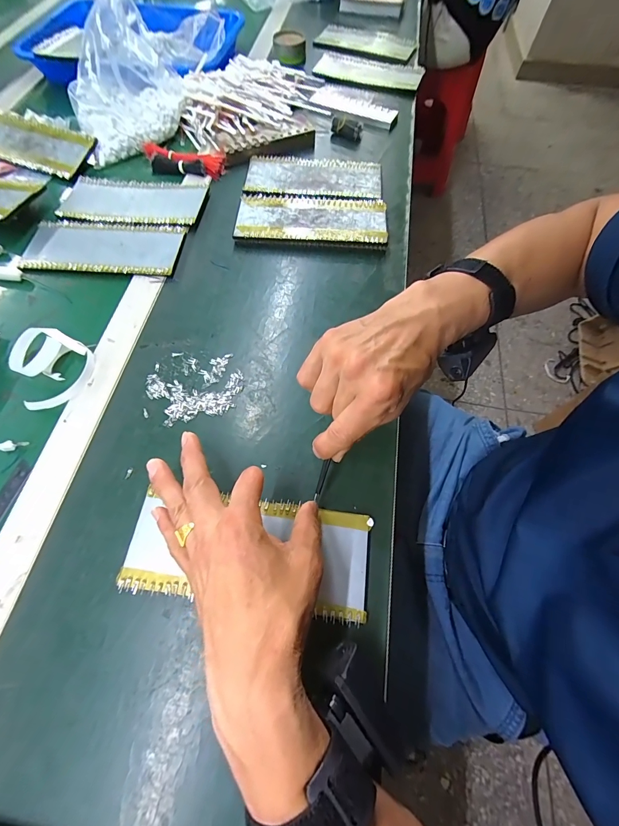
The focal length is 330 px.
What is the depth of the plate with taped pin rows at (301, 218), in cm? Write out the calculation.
Endpoints: (236, 217), (386, 224)
Real span ~ 20.5 cm
Span in pixels = sqrt((386 - 236)**2 + (224 - 217)**2) = 150 px
Distance from the camera = focal length * real span / span in pixels = 330 * 20.5 / 150 = 45.1 cm
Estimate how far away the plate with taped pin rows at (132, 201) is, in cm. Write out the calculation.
Endpoints: (61, 200), (202, 207)
Real span ~ 19.9 cm
Span in pixels = sqrt((202 - 61)**2 + (207 - 200)**2) = 141 px
Distance from the camera = focal length * real span / span in pixels = 330 * 19.9 / 141 = 46.6 cm
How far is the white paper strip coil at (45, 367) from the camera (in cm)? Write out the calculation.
Endpoints: (8, 365), (93, 365)
Real span ~ 8.9 cm
Span in pixels = 93 - 8 = 85 px
Distance from the camera = focal length * real span / span in pixels = 330 * 8.9 / 85 = 34.6 cm
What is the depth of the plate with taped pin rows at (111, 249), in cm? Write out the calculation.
Endpoints: (26, 245), (178, 253)
Real span ~ 19.8 cm
Span in pixels = sqrt((178 - 26)**2 + (253 - 245)**2) = 152 px
Distance from the camera = focal length * real span / span in pixels = 330 * 19.8 / 152 = 43.0 cm
